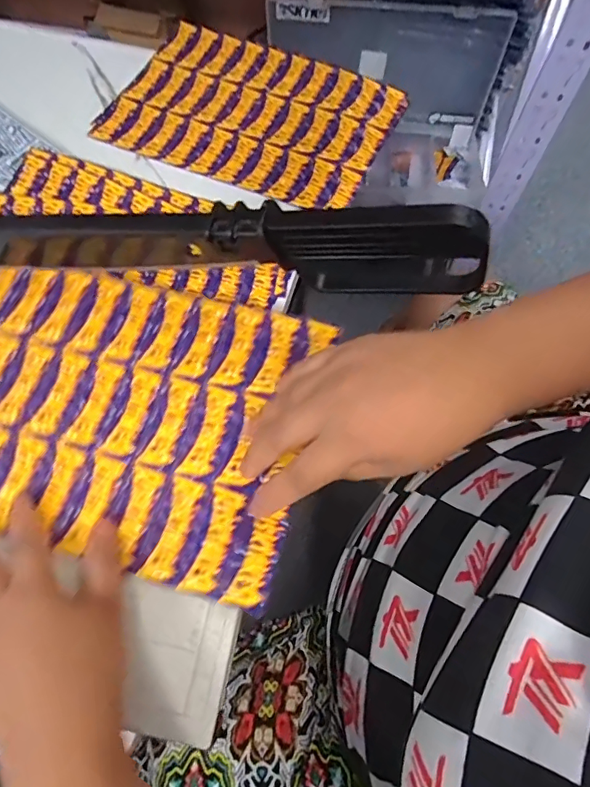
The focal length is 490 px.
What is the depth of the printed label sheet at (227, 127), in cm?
47.7
